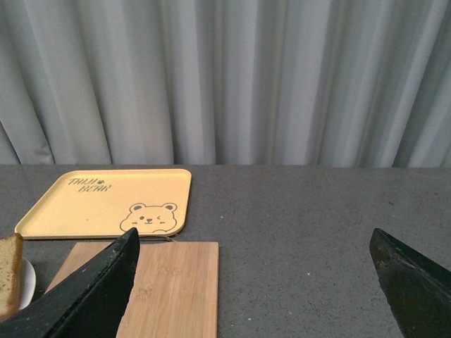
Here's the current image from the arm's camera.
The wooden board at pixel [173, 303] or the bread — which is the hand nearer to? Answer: the wooden board
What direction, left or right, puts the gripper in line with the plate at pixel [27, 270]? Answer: left
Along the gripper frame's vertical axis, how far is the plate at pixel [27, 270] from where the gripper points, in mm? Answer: down by 258 millimetres
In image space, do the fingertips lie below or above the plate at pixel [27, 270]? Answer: above
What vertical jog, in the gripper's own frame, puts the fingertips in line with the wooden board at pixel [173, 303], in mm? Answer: down by 265 millimetres
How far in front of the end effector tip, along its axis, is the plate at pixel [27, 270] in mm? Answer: roughly 202 millimetres
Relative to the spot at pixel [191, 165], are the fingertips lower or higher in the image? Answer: lower
